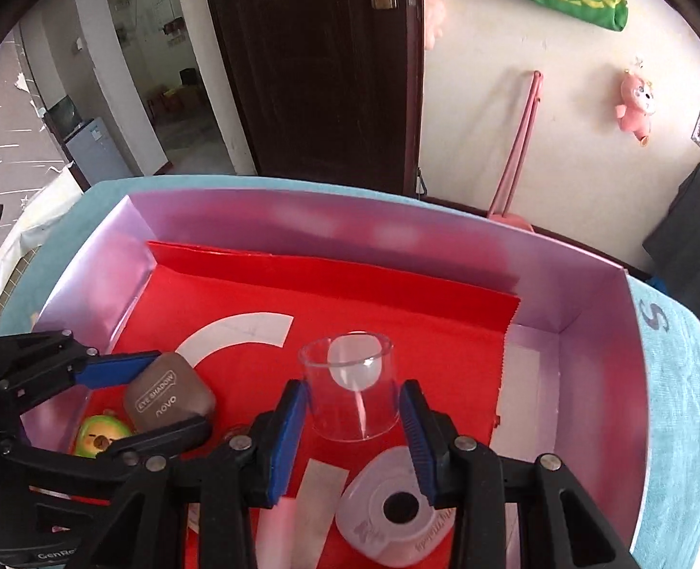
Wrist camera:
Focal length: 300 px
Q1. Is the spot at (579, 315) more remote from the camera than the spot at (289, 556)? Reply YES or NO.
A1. YES.

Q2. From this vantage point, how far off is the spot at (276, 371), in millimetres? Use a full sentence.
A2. The spot at (276, 371) is at a depth of 150 millimeters.

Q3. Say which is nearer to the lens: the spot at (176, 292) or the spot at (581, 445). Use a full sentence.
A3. Between the spot at (176, 292) and the spot at (581, 445), the one closer to the camera is the spot at (581, 445).

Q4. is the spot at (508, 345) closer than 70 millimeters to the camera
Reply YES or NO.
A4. NO.

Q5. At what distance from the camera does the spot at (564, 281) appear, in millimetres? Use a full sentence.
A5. The depth of the spot at (564, 281) is 114 millimeters.

